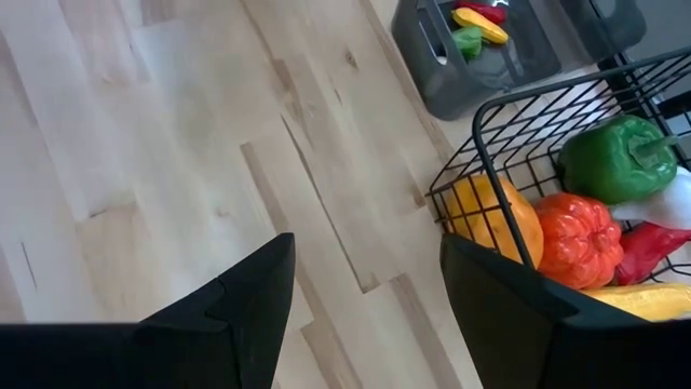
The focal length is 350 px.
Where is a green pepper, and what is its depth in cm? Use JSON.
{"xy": [618, 161], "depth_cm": 28.5}
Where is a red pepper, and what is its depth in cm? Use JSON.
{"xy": [651, 242], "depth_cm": 31.7}
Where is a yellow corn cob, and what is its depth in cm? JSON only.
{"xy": [659, 303], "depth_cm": 28.2}
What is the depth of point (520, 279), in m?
0.074
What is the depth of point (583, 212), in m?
0.280
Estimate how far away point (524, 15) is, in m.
0.389
